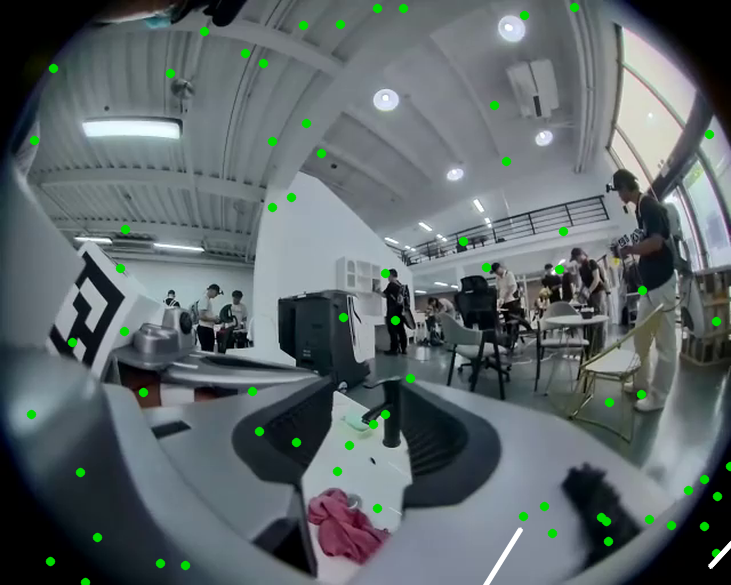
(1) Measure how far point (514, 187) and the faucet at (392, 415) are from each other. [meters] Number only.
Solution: 7.22
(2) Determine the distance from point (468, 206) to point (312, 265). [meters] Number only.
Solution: 6.36
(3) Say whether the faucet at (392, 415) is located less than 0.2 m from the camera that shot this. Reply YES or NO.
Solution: NO
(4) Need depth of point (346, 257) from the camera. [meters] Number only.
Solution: 3.12
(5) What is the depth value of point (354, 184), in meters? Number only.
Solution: 6.03
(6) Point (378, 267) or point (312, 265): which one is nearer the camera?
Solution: point (312, 265)
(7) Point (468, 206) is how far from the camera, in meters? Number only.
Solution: 5.71
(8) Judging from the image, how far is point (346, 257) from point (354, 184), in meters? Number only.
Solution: 4.64
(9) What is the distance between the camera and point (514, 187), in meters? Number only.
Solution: 4.16
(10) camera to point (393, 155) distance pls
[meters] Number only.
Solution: 4.92
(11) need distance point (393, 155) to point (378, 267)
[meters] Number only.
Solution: 4.37
